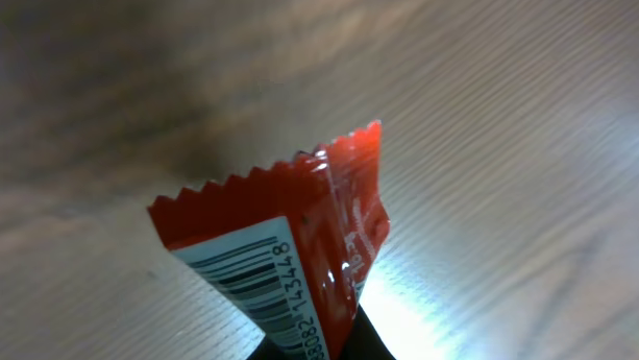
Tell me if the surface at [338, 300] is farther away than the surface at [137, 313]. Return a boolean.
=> false
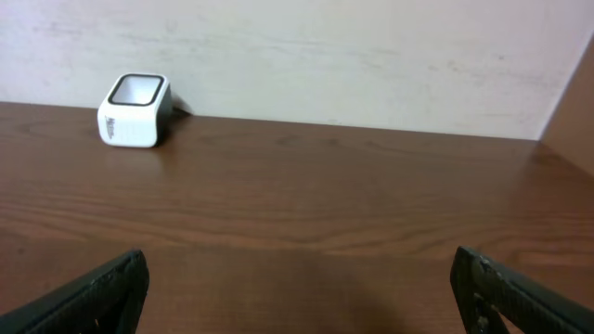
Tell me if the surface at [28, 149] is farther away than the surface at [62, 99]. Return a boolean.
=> false
